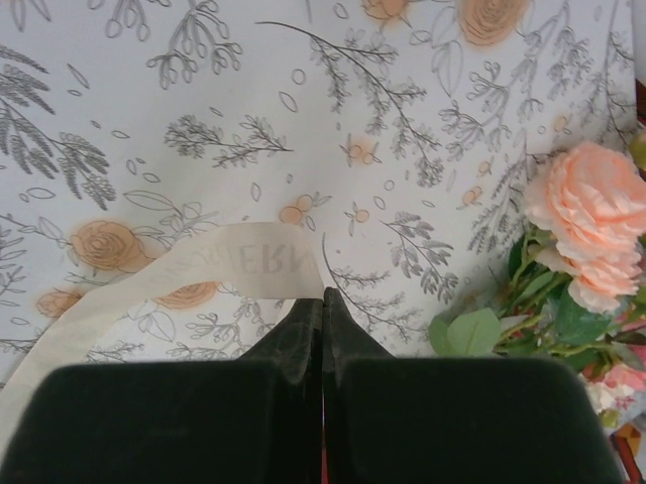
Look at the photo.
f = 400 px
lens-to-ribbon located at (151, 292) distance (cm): 19.7
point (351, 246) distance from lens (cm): 23.5
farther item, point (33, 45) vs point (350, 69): point (350, 69)
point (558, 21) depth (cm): 19.8
